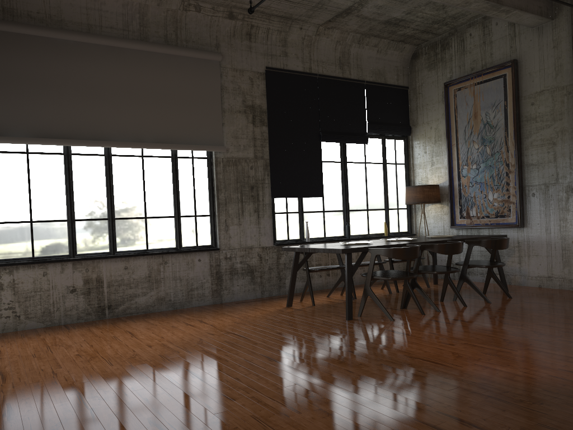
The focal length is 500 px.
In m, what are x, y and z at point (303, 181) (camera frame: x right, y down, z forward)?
(0.34, -0.99, 9.95)

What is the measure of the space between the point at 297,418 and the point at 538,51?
8.28 metres

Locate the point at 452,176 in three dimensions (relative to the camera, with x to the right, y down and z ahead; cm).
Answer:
(353, -116, 1052)

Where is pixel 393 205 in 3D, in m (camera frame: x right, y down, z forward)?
(2.43, -0.58, 11.33)

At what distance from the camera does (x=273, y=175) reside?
31.5ft

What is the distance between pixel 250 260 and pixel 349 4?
16.3 feet

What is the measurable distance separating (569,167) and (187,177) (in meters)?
6.61

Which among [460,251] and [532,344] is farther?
[460,251]

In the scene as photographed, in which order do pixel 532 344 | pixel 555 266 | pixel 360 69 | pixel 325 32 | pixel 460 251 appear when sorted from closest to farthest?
pixel 532 344, pixel 460 251, pixel 555 266, pixel 325 32, pixel 360 69

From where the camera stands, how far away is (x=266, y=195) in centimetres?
948

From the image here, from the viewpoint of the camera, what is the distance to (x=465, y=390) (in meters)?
3.93

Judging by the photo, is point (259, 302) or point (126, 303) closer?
point (126, 303)

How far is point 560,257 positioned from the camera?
8.70 metres

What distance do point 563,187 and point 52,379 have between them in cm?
832

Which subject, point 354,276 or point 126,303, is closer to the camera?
point 126,303

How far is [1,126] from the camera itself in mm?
7161

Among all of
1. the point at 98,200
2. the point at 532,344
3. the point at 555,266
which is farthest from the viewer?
the point at 555,266

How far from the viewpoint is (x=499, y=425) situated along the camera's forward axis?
10.6ft

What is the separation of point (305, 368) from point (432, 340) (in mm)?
1670

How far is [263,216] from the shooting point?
944 centimetres

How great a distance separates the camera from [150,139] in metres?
8.28

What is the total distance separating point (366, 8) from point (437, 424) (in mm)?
7935

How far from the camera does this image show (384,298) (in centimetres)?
862
